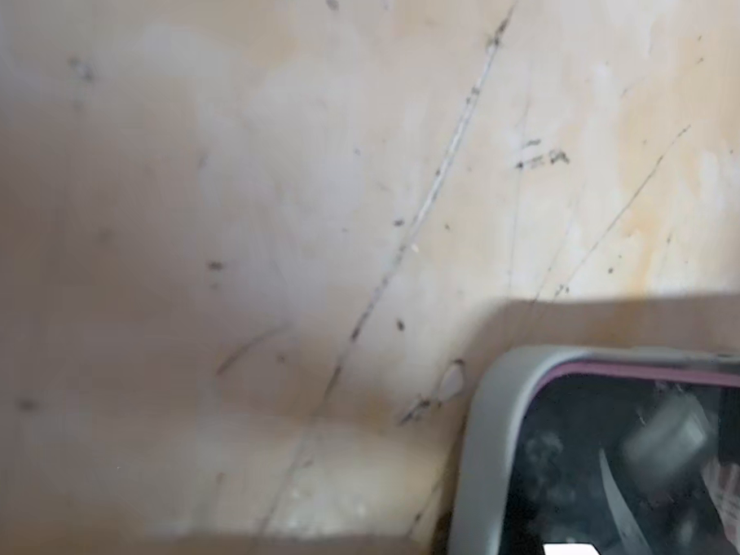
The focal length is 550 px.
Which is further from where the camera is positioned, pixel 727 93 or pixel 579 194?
pixel 727 93

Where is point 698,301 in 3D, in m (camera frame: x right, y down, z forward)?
(0.097, 0.006, 0.146)

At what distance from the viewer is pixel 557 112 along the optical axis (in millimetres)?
105

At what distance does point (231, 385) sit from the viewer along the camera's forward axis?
76 millimetres

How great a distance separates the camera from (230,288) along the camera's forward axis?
75 mm

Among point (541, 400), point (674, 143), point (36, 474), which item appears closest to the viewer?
point (36, 474)

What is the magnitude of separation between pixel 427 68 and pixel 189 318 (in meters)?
0.048

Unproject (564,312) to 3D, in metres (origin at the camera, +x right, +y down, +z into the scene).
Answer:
(0.041, 0.007, 0.111)

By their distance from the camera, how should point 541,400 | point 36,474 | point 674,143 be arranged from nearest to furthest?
point 36,474 < point 541,400 < point 674,143

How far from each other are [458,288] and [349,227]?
0.075 ft

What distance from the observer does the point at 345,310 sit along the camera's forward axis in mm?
84

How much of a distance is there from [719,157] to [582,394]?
0.096m

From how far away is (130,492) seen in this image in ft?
0.235

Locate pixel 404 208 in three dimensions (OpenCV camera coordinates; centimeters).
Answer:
(0.6, -1.0, 8.8)

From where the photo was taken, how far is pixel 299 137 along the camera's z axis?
78 mm

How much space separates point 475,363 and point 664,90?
0.084 m

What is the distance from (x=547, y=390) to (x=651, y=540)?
0.155 feet

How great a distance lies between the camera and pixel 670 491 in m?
0.108

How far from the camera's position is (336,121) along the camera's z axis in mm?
81

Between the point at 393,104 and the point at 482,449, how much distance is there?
55 mm

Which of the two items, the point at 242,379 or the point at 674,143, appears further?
the point at 674,143

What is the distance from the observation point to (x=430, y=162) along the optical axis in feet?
0.296

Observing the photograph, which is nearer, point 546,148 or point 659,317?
point 546,148
